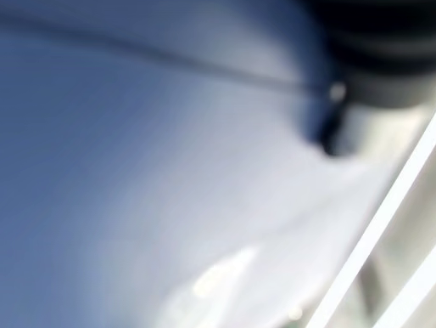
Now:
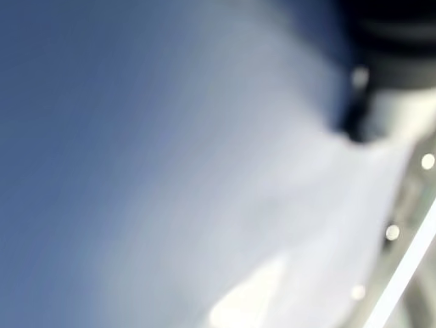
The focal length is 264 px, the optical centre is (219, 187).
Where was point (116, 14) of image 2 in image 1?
out of view
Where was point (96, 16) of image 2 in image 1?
out of view
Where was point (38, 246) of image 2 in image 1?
out of view
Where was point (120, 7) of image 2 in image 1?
out of view
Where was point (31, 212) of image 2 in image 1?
out of view
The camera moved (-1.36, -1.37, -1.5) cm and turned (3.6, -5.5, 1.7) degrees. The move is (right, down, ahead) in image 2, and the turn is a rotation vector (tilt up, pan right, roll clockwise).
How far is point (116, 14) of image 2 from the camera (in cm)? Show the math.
Match in image 1: out of view, so can't triangulate
Estimated depth ≈ 8.0 cm
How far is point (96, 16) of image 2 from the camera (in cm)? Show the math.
Match in image 1: out of view, so can't triangulate
Estimated depth ≈ 7.7 cm
